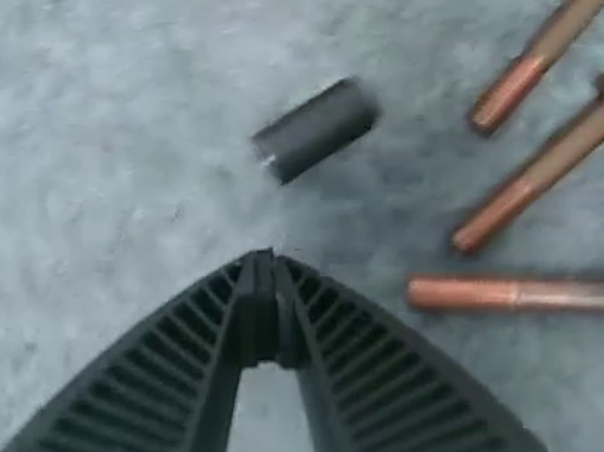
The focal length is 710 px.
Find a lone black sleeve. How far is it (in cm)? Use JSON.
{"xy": [316, 127], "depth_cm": 21.0}
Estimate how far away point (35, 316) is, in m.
0.214
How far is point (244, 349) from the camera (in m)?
0.115
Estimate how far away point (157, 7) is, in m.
0.248
